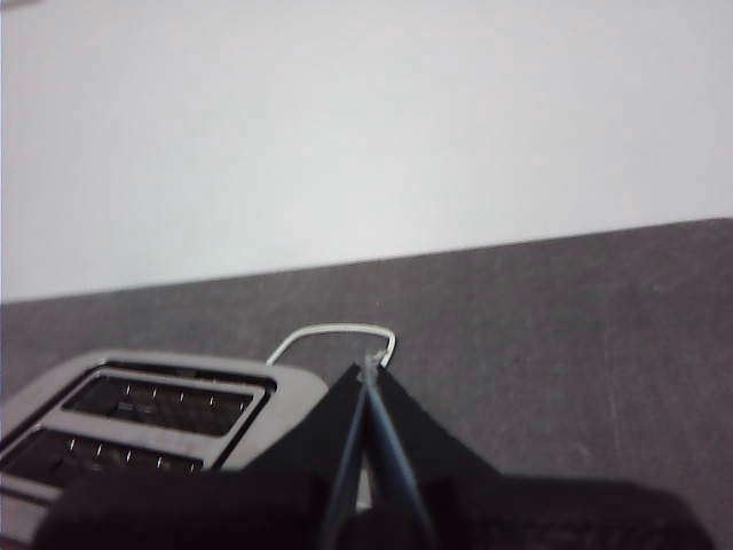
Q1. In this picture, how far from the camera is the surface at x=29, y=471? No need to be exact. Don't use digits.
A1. three hundred thirty millimetres

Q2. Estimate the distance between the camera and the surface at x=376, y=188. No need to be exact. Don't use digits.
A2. eight hundred five millimetres

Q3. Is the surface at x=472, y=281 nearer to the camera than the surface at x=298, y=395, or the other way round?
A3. the surface at x=298, y=395

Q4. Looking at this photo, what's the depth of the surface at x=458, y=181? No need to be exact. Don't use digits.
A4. seven hundred eighty-seven millimetres

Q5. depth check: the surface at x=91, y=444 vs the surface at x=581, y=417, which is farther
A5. the surface at x=581, y=417

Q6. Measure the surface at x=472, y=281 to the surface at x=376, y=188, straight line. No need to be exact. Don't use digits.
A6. two hundred nine millimetres

